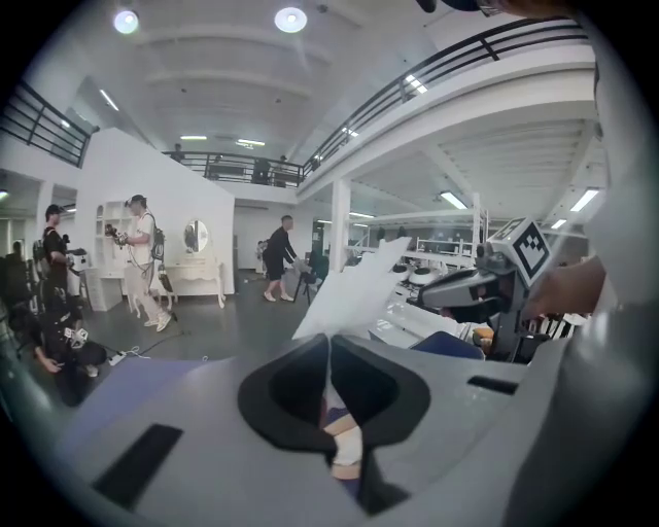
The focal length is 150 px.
For the point at (212, 264) and the point at (449, 259), how much farther from the camera is the first? A rough figure will do. Approximately 4 ft.
please estimate depth for the point at (353, 156)
A rough figure will do. Approximately 7 ft.
The point at (353, 156) and the point at (217, 188): distance? A rough figure will do. Approximately 8 ft.
